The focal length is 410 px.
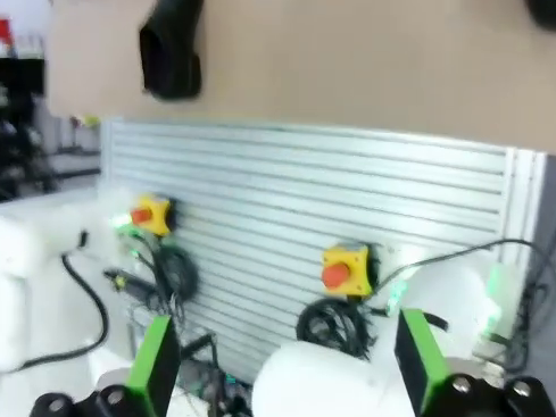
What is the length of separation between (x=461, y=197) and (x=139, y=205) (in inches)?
30.22

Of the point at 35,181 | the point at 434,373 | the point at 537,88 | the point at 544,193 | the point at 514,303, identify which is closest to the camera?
the point at 434,373

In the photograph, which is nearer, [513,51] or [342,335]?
[513,51]

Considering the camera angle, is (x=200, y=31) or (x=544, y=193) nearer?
(x=200, y=31)

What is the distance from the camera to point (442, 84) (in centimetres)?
46.7

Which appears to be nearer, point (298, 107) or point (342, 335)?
point (298, 107)

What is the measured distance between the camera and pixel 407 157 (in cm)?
64.4

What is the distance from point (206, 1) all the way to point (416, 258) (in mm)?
561

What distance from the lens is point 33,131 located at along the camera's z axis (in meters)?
2.858

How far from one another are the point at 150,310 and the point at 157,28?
2.443 feet

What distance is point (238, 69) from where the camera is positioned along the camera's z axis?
2.052ft

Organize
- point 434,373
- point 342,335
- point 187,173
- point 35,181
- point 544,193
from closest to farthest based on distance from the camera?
point 434,373
point 342,335
point 187,173
point 544,193
point 35,181

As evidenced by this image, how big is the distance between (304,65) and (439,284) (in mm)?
379

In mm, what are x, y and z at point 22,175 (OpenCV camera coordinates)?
(-2239, -285, 3133)

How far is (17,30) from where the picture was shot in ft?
8.689

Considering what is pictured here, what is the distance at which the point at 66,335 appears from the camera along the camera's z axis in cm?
152.1

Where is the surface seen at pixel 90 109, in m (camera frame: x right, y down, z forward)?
(-0.432, -0.227, 0.867)

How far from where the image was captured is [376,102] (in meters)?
0.518

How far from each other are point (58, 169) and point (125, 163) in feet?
6.573

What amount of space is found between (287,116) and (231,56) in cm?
14.3

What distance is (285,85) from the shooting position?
586mm

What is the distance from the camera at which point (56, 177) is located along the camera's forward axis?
2581 mm

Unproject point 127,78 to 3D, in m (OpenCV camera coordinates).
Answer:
(-0.305, -0.262, 0.774)
